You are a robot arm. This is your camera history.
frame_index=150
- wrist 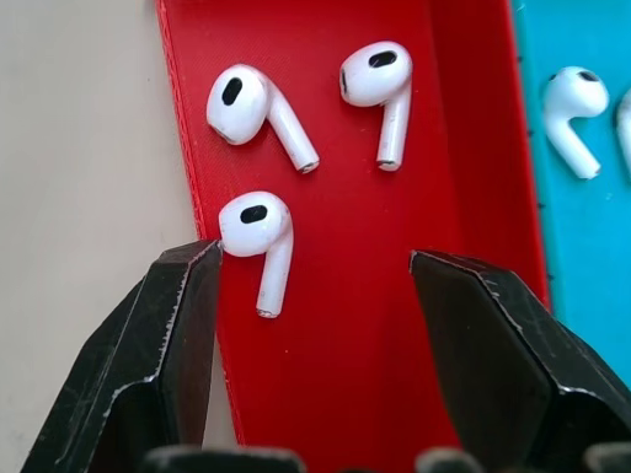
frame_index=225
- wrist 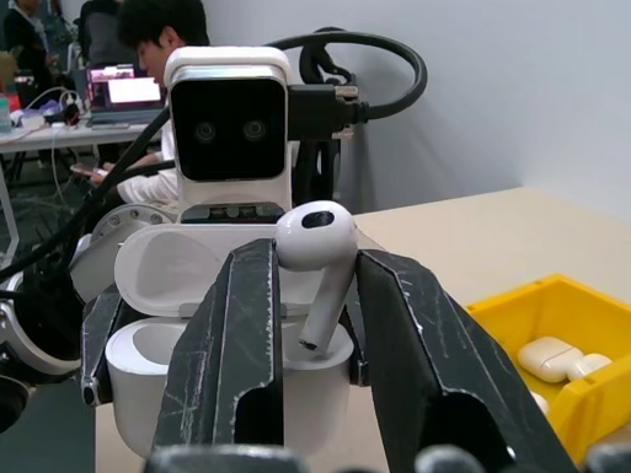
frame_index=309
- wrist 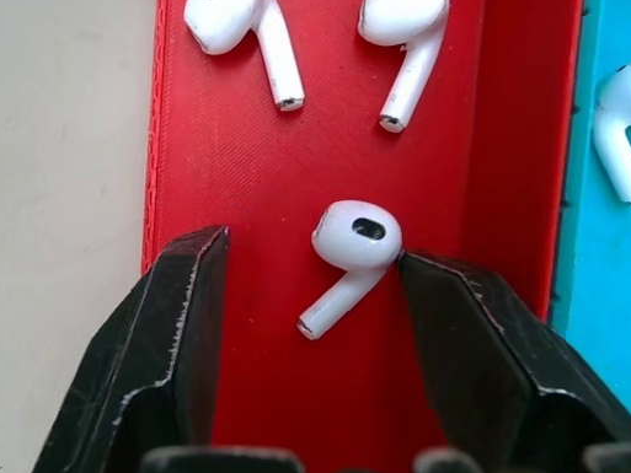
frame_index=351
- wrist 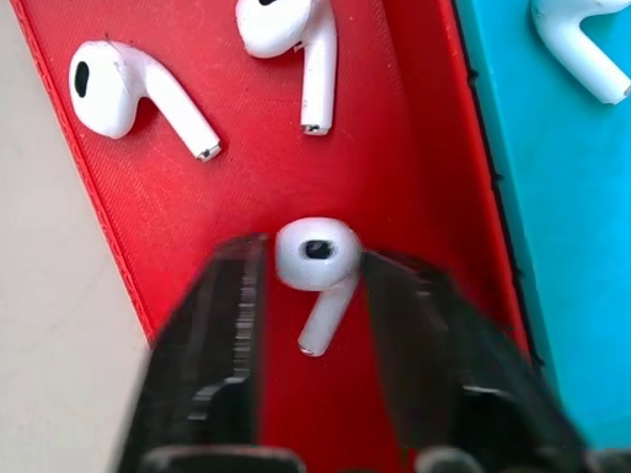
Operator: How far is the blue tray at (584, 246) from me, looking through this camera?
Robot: Its depth is about 11.0 centimetres.
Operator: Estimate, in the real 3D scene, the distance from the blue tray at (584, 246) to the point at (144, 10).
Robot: Straight line: 11.0 centimetres.
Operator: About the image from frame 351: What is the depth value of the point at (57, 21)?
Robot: Depth: 10.2 centimetres.
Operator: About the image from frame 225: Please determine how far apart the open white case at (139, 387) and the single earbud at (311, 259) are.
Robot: I get 4.8 centimetres.
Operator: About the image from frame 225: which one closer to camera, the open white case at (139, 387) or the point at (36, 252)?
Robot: the open white case at (139, 387)
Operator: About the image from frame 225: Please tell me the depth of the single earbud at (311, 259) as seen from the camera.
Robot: Around 9.6 centimetres.
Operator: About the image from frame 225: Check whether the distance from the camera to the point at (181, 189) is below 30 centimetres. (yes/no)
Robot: Yes
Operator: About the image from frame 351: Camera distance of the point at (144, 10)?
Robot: Roughly 10.2 centimetres from the viewpoint.
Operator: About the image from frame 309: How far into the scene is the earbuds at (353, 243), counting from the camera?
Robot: That's 9.7 centimetres.
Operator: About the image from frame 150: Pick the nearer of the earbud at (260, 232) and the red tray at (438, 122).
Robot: Looks like the earbud.
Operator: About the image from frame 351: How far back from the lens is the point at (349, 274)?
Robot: Approximately 10.1 centimetres.
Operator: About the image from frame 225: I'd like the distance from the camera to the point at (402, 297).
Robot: Its depth is about 7.4 centimetres.
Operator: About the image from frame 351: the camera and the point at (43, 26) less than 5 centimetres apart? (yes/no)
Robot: No
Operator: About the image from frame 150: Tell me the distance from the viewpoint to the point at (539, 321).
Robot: The camera is 7.0 centimetres from the point at (539, 321).
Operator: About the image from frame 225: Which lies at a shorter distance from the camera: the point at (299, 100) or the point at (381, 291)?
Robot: The point at (381, 291) is closer to the camera.
